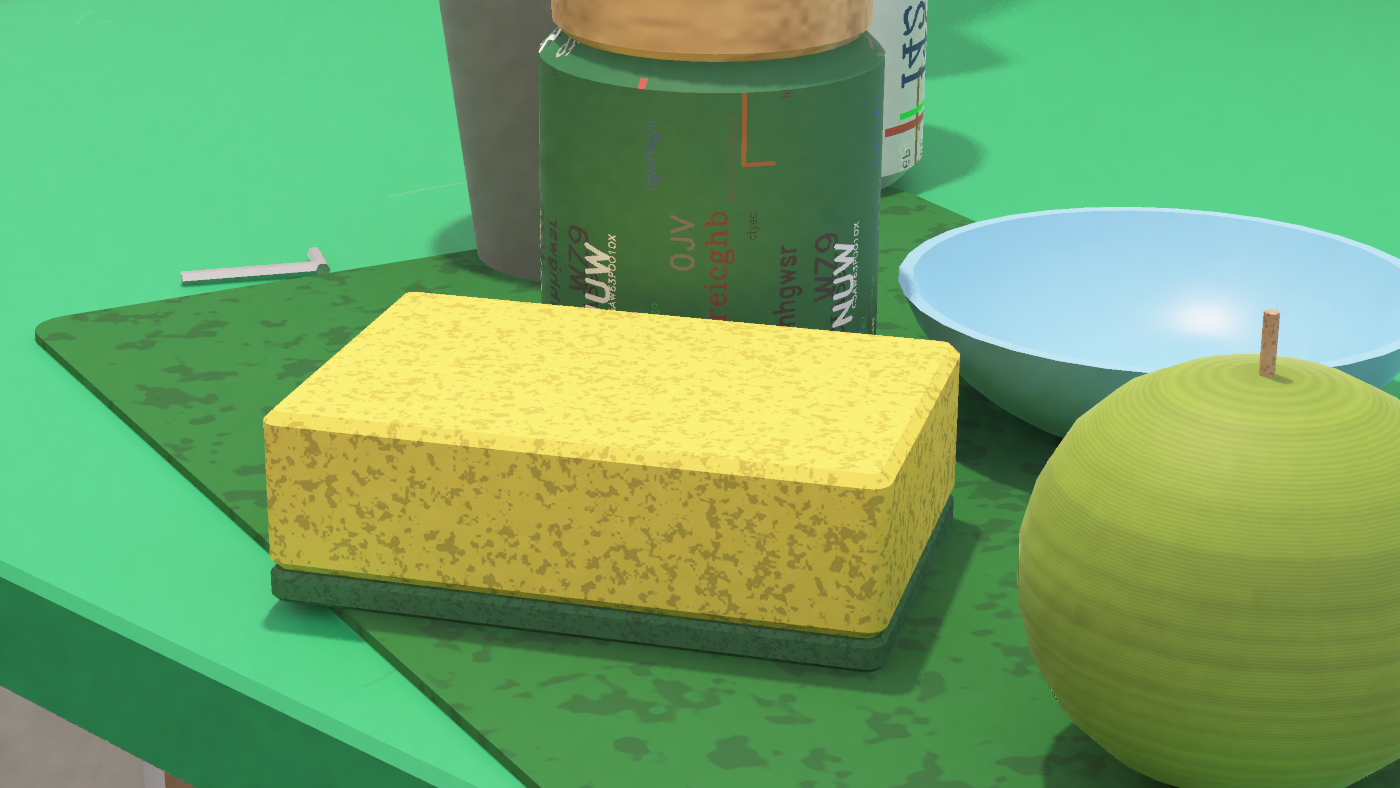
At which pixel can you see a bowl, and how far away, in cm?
(1143, 300), 64.5 cm

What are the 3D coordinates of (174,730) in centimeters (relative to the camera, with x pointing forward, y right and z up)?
(50.8, -9.4, -6.0)

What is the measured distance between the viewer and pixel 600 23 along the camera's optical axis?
0.555m

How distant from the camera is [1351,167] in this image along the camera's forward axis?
803mm

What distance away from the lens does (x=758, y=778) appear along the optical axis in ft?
1.491

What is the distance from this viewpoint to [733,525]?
487 millimetres

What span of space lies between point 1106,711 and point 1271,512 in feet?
0.135

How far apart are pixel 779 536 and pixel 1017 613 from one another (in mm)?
55

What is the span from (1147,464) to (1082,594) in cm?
2.2

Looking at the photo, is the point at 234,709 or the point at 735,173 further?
the point at 735,173

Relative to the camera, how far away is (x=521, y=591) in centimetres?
50.2

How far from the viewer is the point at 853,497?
1.572 feet

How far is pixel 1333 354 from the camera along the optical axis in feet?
2.020

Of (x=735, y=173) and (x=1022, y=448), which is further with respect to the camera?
(x=1022, y=448)

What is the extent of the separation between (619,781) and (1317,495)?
4.70 inches

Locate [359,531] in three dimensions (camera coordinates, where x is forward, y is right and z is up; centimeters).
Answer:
(50.6, -6.1, -2.4)

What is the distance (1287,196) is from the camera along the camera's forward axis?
77.5 cm

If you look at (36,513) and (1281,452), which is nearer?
(1281,452)
